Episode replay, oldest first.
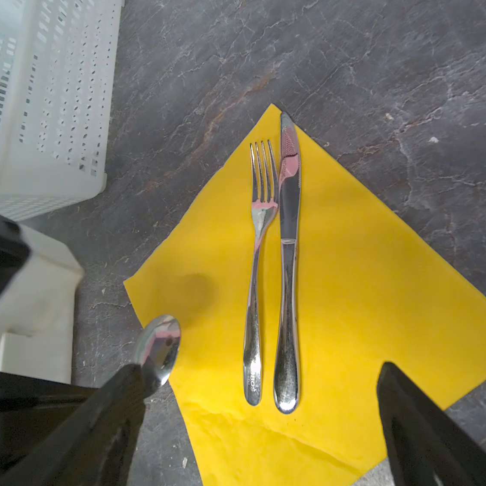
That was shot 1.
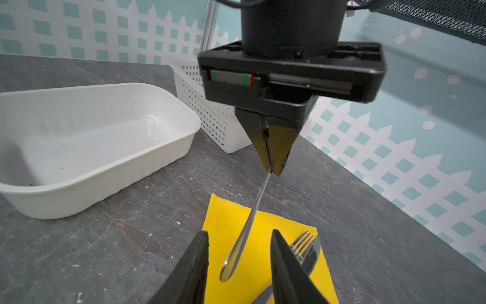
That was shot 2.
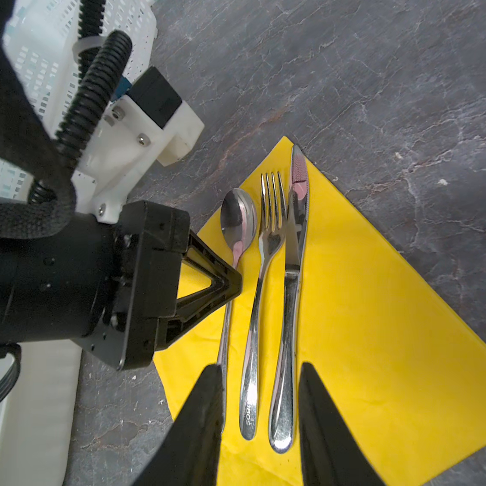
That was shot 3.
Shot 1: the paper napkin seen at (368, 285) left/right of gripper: Right.
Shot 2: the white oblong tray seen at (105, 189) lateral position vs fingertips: 6 inches left.
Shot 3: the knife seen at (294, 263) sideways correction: 1 inch right.
